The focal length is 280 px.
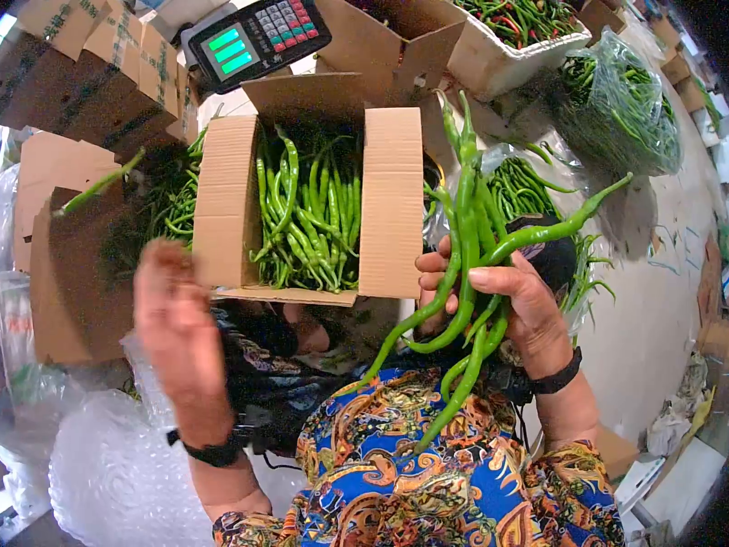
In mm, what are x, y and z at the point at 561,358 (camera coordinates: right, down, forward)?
(217, 90, 240)

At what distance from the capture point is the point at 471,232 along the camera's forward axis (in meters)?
0.216

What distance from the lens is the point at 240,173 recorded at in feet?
1.263

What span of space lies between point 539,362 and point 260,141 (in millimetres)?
495

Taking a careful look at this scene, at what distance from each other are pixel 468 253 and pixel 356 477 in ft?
0.814

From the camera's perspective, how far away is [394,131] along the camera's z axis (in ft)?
1.223

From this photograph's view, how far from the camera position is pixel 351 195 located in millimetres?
438

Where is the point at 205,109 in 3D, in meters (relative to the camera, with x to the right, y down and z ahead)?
(-0.493, -0.530, 0.671)

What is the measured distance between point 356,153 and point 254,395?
0.390m

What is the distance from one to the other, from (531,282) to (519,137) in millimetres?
703

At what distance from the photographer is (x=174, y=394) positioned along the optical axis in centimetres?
18.4

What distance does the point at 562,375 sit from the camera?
24.4 cm

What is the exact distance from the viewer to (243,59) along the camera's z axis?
359 millimetres

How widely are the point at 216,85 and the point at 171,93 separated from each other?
10.17 inches

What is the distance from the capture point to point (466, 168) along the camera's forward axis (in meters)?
0.200

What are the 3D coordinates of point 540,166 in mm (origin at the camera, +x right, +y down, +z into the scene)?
(510, -305, 645)

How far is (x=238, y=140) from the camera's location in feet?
1.248
